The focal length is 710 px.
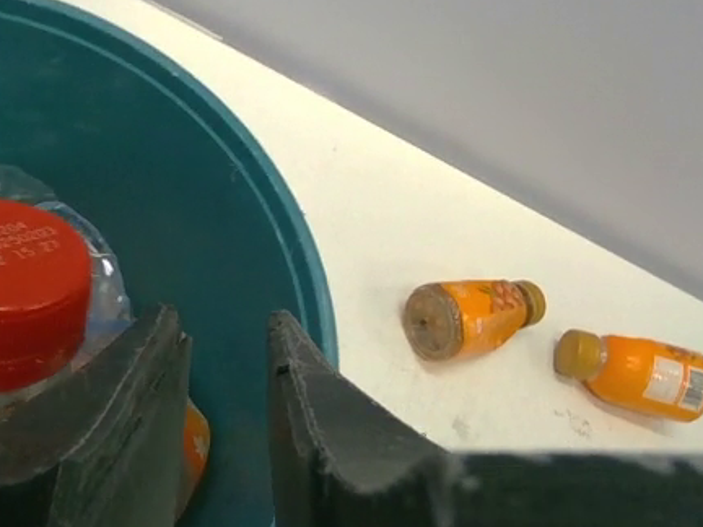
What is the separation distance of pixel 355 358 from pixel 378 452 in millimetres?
487

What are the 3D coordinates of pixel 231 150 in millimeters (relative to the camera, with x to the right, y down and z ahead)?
(-44, -41, 251)

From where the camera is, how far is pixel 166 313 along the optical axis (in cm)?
13.5

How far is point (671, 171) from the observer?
0.67 meters

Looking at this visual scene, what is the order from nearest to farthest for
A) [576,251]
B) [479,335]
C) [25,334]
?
1. [25,334]
2. [479,335]
3. [576,251]

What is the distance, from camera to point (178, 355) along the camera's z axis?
0.12 meters

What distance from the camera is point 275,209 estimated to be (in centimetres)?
24.6

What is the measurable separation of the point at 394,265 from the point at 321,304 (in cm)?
39.2

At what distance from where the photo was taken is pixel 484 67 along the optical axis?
2.055 feet

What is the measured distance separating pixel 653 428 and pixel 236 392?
0.51 meters

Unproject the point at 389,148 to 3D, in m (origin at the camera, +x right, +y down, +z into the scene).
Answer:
(0.034, -0.110, 0.685)

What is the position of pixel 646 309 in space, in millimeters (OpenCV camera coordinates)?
(286, 45, 742)

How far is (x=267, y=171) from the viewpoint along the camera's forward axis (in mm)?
247

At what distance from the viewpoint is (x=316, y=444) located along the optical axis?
0.256ft

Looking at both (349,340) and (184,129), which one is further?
(349,340)

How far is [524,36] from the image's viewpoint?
1.945 feet

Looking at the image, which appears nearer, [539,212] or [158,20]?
[158,20]

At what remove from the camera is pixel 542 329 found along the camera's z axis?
66.6cm

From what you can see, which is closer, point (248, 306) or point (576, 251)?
point (248, 306)

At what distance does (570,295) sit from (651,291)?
0.11 m

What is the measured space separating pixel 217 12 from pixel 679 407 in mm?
525

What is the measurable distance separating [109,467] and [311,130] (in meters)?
0.60

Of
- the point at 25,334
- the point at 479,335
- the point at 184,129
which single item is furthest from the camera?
the point at 479,335
